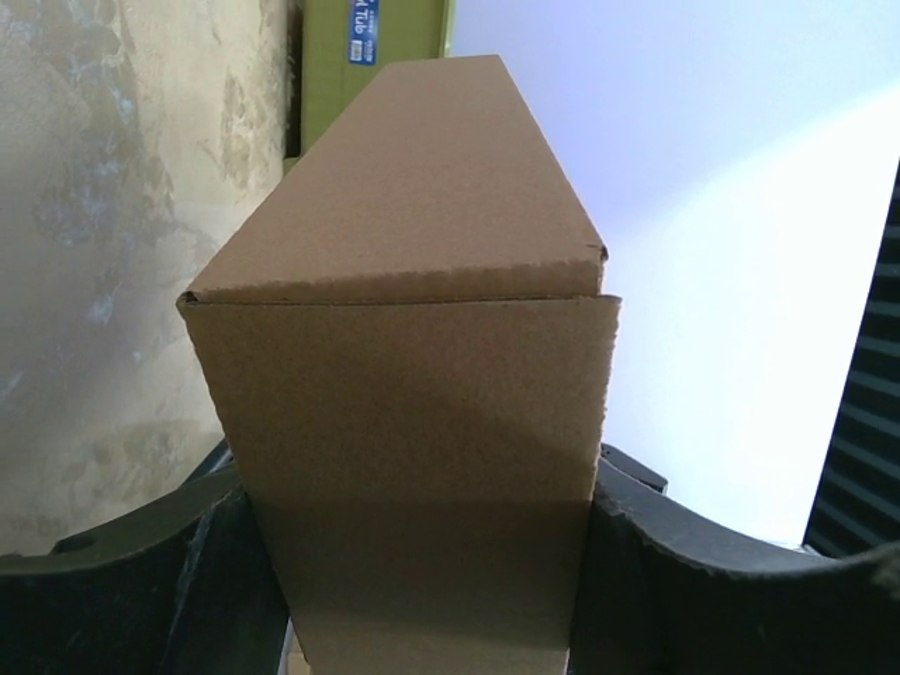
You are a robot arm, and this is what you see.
Prompt: distance from fingertips to the plain brown cardboard mailer box at <401, 326>, in centimetres? Number only.
Response: 7.4

